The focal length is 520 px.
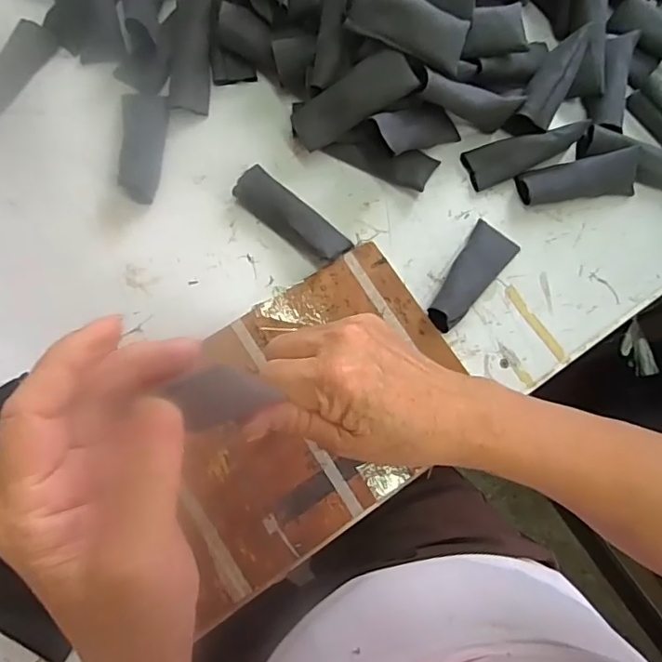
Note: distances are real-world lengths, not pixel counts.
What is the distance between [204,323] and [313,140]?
0.596ft

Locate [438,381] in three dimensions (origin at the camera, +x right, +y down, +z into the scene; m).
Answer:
(0.053, 0.025, 0.259)

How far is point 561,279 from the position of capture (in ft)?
1.516

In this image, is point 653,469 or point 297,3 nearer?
point 653,469

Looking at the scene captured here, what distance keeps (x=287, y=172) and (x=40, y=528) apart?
0.375 m

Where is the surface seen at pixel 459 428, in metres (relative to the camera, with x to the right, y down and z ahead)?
(0.062, 0.047, 0.251)

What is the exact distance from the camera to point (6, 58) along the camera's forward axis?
471mm

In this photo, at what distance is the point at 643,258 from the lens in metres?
0.478

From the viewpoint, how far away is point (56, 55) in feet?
1.584

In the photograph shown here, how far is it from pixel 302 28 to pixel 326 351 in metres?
0.360

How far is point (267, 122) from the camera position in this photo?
0.481 meters

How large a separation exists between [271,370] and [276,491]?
17.7 cm

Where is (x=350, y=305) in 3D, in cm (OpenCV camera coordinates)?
(1.7, -2.1, 43.2)

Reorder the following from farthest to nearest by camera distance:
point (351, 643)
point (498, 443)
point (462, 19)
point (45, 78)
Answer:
point (45, 78) > point (462, 19) > point (351, 643) > point (498, 443)

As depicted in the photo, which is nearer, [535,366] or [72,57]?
[535,366]

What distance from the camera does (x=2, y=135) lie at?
1.520ft

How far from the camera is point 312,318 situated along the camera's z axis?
0.427 metres

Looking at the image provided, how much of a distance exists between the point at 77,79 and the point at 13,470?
43.9 centimetres

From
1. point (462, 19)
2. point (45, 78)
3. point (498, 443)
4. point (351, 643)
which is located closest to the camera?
point (498, 443)

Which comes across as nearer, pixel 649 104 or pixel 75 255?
pixel 75 255

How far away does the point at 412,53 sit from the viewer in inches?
16.34

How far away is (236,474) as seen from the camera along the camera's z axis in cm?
39.5

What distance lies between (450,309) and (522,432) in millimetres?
173
